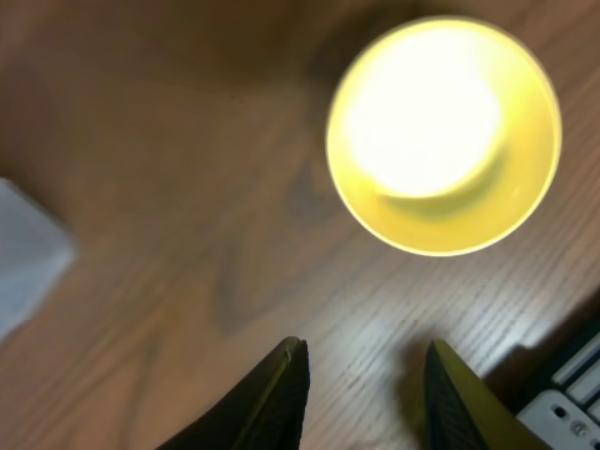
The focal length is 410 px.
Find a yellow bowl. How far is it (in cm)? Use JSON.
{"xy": [444, 129], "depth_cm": 25.0}
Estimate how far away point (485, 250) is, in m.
0.265
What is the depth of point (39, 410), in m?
0.292
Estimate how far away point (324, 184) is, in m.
0.262
